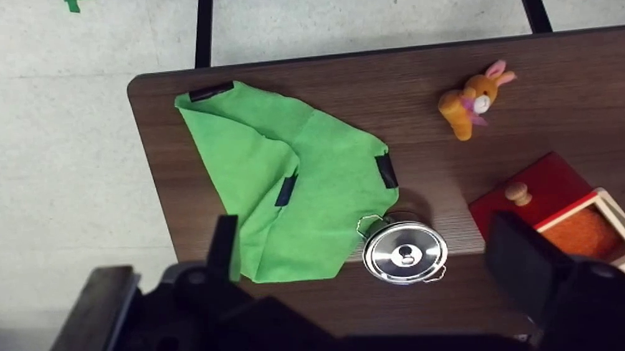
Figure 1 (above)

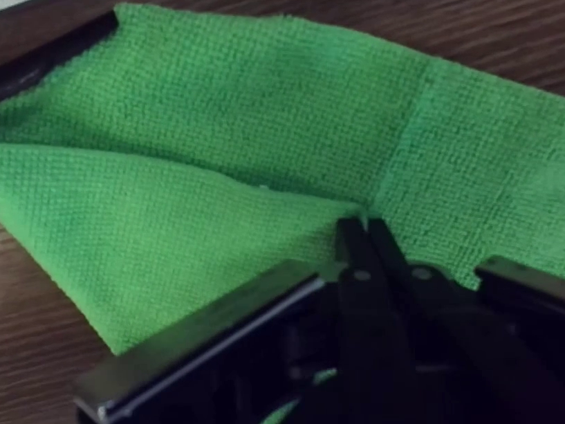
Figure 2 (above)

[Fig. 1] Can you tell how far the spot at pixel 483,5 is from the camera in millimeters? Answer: About 1113 mm from the camera.
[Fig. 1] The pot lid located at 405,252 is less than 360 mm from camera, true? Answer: nope
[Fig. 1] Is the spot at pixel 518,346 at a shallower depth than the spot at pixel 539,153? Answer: yep
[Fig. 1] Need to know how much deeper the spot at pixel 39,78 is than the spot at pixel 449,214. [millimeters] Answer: The spot at pixel 39,78 sits 651 mm further back.
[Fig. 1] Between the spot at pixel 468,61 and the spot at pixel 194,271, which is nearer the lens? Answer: Should be the spot at pixel 194,271.
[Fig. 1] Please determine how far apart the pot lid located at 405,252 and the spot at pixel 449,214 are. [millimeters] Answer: About 70 mm apart.
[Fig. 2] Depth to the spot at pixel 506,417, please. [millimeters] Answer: Roughly 79 mm from the viewpoint.
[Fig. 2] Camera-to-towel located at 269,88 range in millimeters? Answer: 156 mm.
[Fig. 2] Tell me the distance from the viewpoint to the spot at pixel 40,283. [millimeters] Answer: 186 mm, roughly.
